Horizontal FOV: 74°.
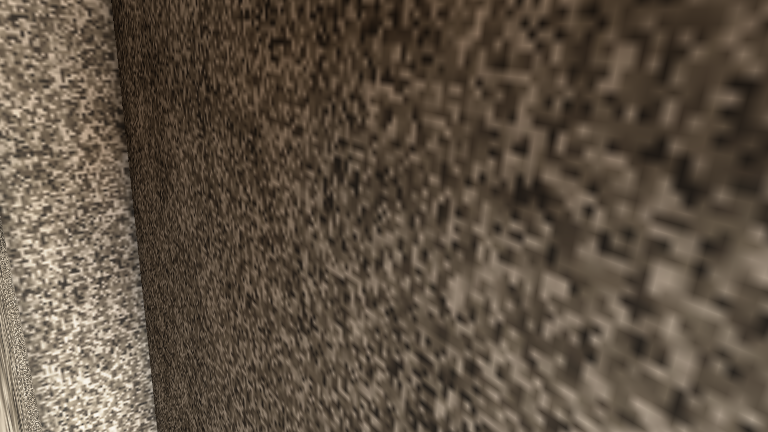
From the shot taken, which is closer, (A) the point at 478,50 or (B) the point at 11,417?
(B) the point at 11,417

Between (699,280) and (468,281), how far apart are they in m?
0.087

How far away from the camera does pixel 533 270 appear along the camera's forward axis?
0.589 ft

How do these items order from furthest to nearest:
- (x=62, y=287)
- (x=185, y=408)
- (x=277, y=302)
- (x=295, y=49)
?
(x=62, y=287), (x=185, y=408), (x=277, y=302), (x=295, y=49)

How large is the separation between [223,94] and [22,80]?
0.381 meters

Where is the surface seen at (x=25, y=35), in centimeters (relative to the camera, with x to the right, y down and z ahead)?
(-41.7, -21.0, 59.1)

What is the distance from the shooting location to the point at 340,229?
280 mm

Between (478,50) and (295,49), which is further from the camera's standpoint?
(295,49)

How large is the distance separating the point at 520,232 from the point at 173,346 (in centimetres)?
58.9

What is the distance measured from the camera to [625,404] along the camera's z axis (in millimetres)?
159

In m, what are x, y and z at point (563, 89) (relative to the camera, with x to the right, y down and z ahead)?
(0.056, -0.040, 0.160)

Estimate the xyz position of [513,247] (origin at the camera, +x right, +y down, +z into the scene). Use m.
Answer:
(0.047, 0.011, 0.185)

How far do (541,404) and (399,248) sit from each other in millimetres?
91

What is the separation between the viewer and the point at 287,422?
0.383m

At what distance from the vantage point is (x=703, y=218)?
0.133m

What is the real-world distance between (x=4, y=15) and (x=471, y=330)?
652 millimetres

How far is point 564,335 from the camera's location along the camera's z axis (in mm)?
173

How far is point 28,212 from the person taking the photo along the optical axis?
0.643 metres

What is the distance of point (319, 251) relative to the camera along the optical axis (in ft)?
0.993

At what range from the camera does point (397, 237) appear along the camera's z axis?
0.240 meters

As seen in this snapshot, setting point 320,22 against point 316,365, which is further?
point 316,365

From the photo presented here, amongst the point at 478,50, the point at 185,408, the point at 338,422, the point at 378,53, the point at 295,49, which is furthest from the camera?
the point at 185,408

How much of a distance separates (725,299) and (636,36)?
7.4 centimetres
